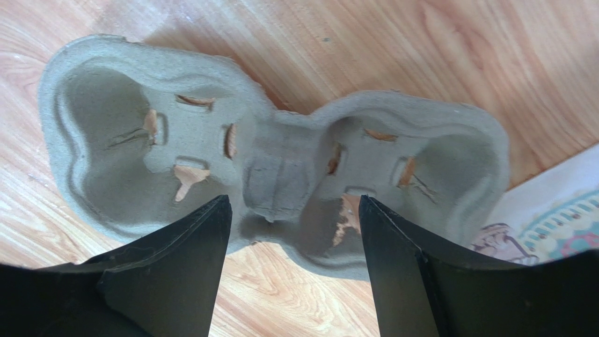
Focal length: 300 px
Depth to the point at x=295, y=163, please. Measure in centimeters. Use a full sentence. In camera coordinates, the point at x=295, y=163 has a depth of 13.0 cm.
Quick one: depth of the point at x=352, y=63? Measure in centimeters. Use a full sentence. In camera coordinates, the point at x=352, y=63 has a depth of 15.8 cm.
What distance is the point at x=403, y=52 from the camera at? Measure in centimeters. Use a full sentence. The depth of the point at x=403, y=52 is 15.5 cm.
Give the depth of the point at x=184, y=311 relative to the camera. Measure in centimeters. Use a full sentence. The z-distance from the camera to the point at x=184, y=311 is 8.9 cm.
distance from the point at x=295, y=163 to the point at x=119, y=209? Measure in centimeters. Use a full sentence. The direct distance between the point at x=295, y=163 and the point at x=119, y=209 works out to 10.2 cm.
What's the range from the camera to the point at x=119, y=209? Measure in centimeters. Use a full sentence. The camera is separated from the point at x=119, y=209 by 16.1 cm.
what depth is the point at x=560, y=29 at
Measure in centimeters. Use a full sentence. Measured from the camera, the point at x=560, y=29 is 14.9 cm away.
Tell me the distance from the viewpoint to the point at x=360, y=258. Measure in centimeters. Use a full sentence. In camera coordinates, the point at x=360, y=258 has a depth of 16.3 cm.
